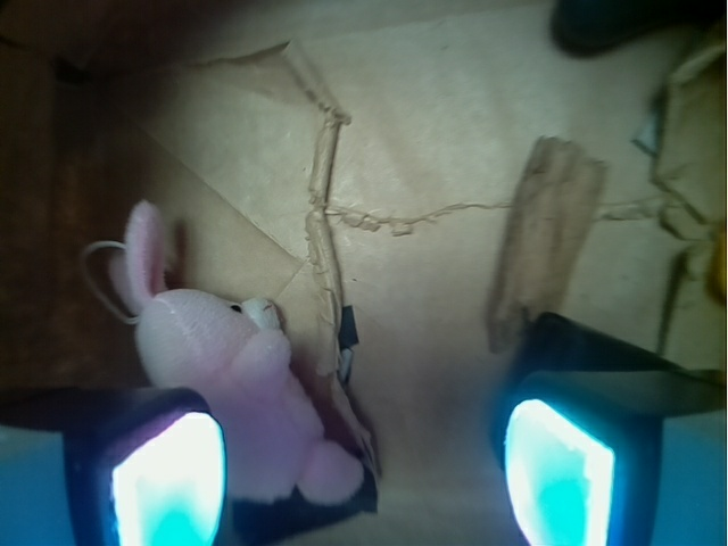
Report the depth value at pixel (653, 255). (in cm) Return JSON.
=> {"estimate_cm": 11.2}
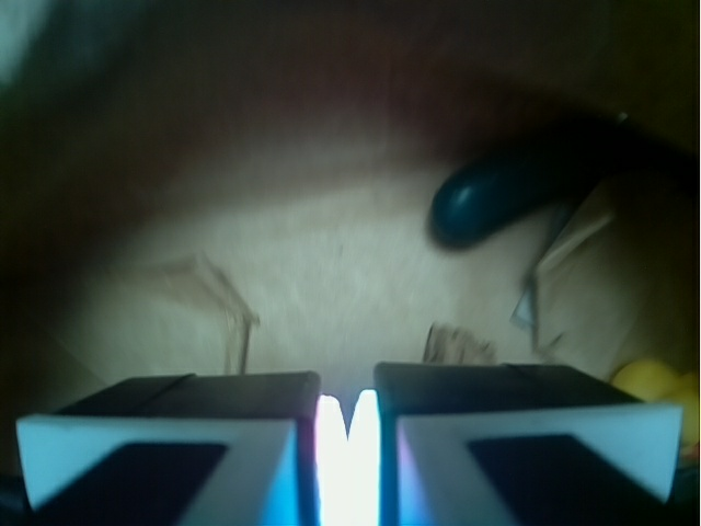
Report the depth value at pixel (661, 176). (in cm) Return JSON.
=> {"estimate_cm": 12.4}
